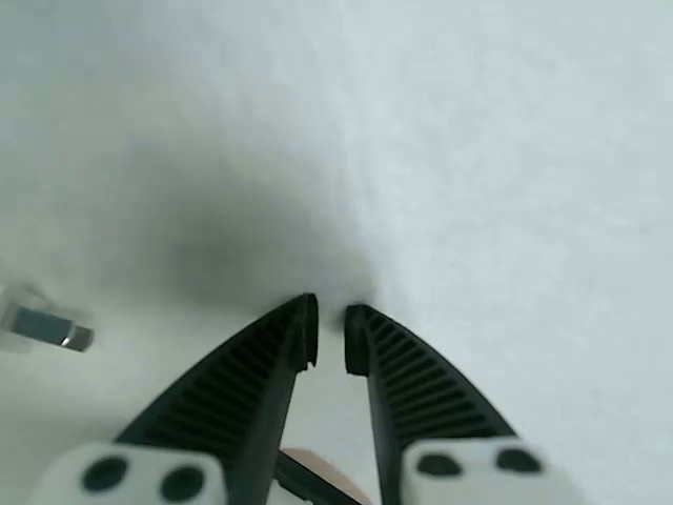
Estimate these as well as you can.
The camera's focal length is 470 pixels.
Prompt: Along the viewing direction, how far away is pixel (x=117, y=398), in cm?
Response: About 14.0 cm.

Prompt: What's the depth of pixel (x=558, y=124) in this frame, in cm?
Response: About 9.3 cm.

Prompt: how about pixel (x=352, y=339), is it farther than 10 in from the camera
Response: Nope.

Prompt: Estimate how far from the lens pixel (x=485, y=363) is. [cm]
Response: About 12.6 cm.

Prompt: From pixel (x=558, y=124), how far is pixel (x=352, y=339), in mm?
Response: About 64 mm.

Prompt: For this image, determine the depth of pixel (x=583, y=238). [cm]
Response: About 10.5 cm.

